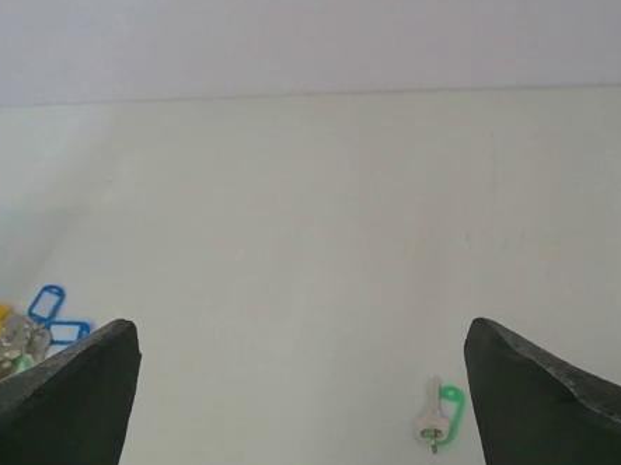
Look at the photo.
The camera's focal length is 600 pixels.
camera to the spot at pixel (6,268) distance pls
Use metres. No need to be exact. 0.61 m.
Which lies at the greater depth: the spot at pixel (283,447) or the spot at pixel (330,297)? The spot at pixel (330,297).
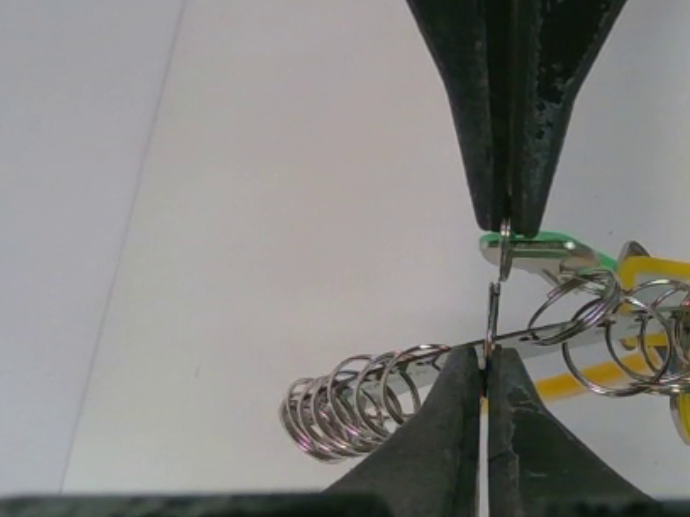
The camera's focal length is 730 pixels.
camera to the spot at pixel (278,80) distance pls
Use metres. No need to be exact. 0.65 m.
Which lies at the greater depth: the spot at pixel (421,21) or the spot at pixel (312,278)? The spot at pixel (312,278).
